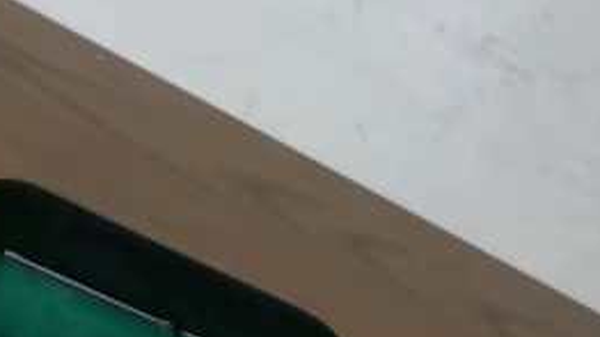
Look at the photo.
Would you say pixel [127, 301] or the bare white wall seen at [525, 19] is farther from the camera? the bare white wall seen at [525, 19]
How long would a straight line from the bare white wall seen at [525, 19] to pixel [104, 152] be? 31.6 cm
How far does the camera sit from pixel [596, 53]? 56.6 cm
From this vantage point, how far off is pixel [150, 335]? 34.9 cm
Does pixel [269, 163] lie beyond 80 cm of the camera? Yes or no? no
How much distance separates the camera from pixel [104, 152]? 47.8 cm
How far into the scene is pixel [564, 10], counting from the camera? 55.7 cm
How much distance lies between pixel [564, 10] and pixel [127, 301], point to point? 38.2 cm
